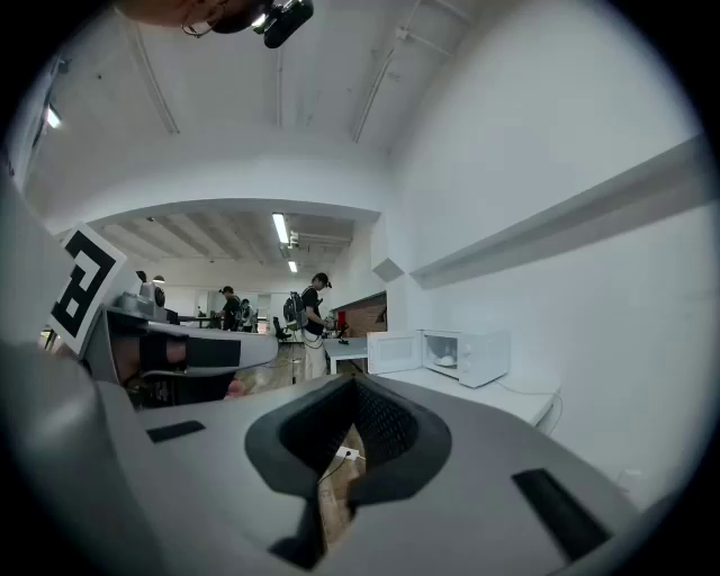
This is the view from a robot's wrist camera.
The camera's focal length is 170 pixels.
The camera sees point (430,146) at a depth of 1.09 metres.
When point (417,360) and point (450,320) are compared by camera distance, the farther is point (450,320).
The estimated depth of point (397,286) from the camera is 1.60 metres.
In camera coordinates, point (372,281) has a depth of 2.44 metres.
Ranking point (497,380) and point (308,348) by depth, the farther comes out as point (308,348).
